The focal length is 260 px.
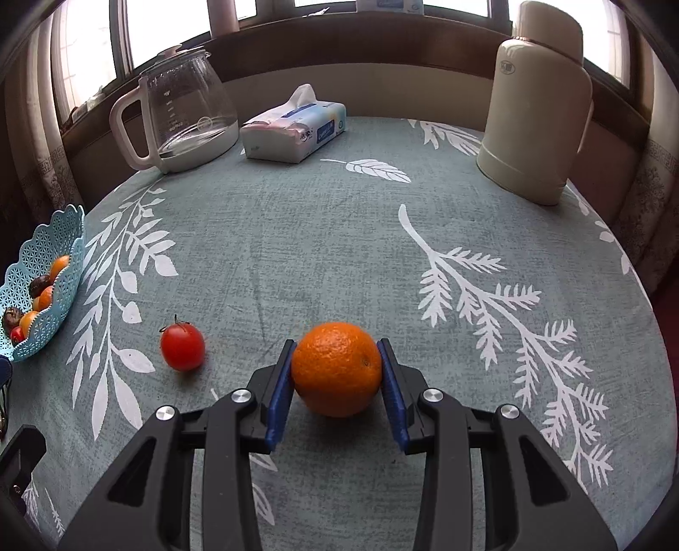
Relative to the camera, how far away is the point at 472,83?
35.2 cm

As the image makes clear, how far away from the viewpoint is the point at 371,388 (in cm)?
9.5

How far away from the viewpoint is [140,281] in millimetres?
179

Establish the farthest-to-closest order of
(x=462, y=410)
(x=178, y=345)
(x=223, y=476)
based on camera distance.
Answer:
(x=178, y=345)
(x=462, y=410)
(x=223, y=476)

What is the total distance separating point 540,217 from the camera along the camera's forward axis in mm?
203

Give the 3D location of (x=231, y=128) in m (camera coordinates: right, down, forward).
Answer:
(-0.169, -0.240, 0.340)

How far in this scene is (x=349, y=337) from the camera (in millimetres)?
99

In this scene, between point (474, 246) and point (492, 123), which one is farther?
point (492, 123)

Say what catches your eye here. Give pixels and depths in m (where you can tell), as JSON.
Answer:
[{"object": "tomato", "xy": [182, 346], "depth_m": 0.120}, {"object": "glass kettle", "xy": [178, 123]}, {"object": "orange", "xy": [336, 368], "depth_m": 0.091}, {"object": "cream flask", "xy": [535, 106]}, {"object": "basket", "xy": [46, 271]}, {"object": "tissue pack", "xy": [292, 132], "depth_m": 0.257}]

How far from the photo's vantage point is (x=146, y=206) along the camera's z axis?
0.852ft

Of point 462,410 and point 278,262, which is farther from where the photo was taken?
point 278,262

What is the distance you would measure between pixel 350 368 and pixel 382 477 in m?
0.060

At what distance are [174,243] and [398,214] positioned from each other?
20.0cm

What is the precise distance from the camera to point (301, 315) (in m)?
0.153

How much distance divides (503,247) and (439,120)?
391mm

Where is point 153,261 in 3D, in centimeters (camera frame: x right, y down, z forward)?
(-16.5, -1.6, 19.3)

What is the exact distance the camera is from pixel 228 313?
0.514ft

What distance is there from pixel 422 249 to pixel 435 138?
0.813ft
